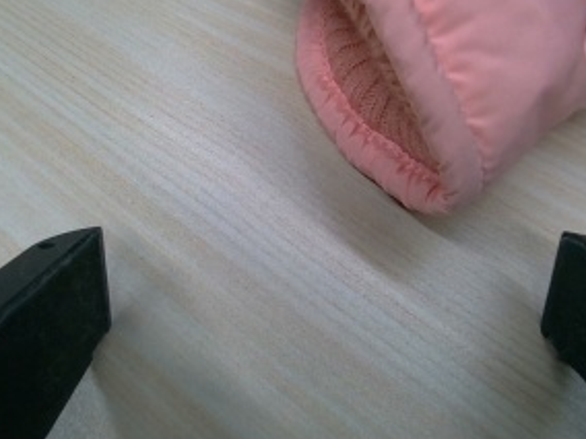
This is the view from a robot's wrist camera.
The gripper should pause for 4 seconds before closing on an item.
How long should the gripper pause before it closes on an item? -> It should pause for 4 seconds before closing.
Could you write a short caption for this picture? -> A puffy pink item with a ribbed knit lining lies on a pale wood-grain surface near an open black gripper.
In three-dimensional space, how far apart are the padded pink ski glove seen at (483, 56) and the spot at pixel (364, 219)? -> 1.7 in
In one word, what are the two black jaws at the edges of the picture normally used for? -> Gripping
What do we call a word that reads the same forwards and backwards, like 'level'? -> A word that reads the same in both directions is called a palindrome.
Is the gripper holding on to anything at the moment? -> No, the gripper's jaws are open with nothing held between them.
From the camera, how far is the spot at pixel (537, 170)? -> 4.6 in
